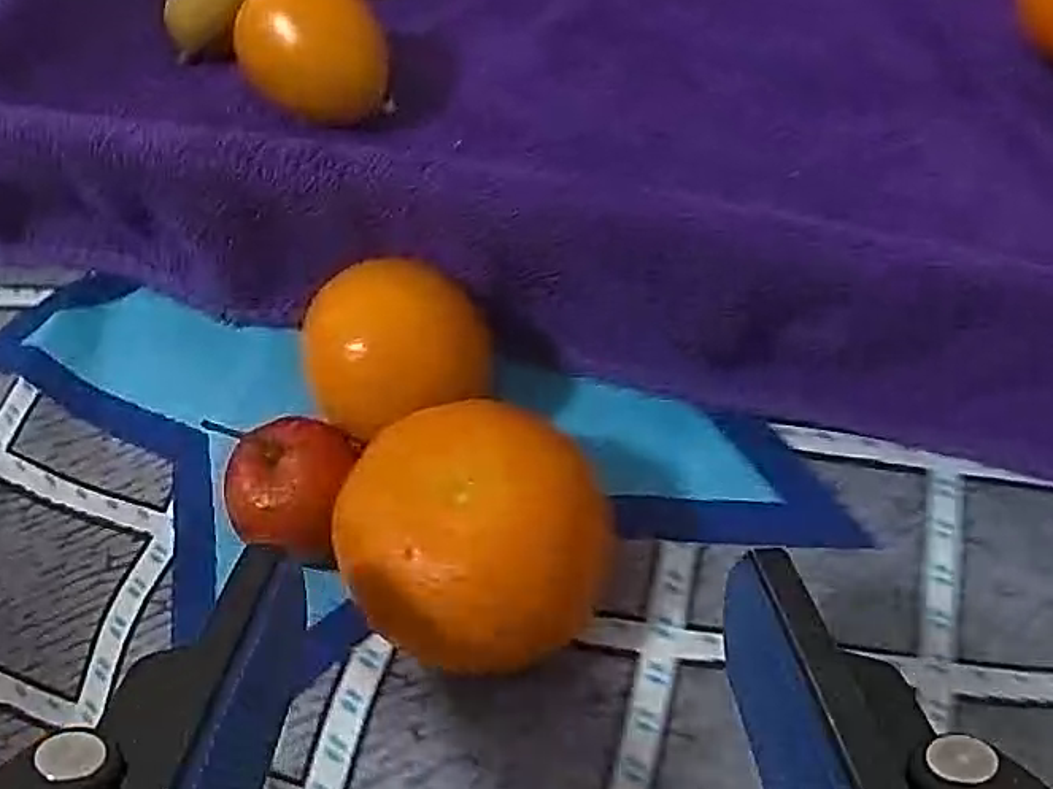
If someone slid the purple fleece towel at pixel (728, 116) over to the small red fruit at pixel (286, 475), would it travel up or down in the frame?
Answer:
down
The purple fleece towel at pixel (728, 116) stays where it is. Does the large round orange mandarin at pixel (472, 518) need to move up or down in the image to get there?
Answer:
up
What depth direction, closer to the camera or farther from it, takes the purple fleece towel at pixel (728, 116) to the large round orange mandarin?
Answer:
closer
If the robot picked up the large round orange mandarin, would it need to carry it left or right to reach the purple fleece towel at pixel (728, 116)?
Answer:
right
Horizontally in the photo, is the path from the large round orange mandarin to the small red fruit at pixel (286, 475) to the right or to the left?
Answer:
left
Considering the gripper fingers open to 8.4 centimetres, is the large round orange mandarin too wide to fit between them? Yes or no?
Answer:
no
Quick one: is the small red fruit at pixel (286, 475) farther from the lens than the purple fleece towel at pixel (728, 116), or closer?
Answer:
closer
